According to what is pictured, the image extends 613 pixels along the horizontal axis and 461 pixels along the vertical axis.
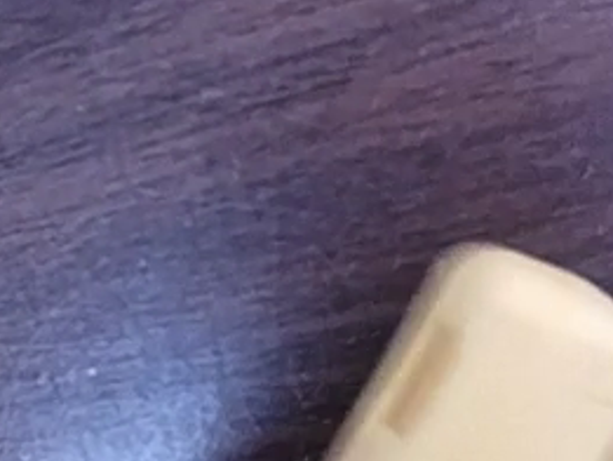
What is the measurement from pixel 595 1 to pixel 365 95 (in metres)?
0.03

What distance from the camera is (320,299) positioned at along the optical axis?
9.6 centimetres

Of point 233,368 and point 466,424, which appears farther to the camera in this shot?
point 233,368

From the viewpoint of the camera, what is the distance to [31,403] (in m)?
0.11

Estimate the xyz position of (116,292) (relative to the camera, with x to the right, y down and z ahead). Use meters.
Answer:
(-0.025, 0.008, 0.101)

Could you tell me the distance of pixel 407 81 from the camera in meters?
0.09

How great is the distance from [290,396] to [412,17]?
0.157 feet

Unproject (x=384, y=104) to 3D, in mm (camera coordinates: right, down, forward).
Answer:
(9, -15, 92)

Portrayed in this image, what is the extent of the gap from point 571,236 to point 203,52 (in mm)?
49

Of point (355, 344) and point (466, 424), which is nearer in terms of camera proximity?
point (466, 424)

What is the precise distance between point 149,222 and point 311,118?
2.4 centimetres

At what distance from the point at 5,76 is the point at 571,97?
7.3cm

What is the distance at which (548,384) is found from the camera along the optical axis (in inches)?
2.98

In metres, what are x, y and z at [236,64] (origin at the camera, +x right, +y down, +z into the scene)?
(-0.008, -0.020, 0.095)

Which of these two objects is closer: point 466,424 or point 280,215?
point 466,424

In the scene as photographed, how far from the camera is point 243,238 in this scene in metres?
0.10

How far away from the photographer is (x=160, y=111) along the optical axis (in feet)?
0.32

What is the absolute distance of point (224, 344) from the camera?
99mm

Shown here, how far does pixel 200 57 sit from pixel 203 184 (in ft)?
0.05

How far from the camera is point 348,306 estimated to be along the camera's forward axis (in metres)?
0.10

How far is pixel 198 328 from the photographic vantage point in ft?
0.33
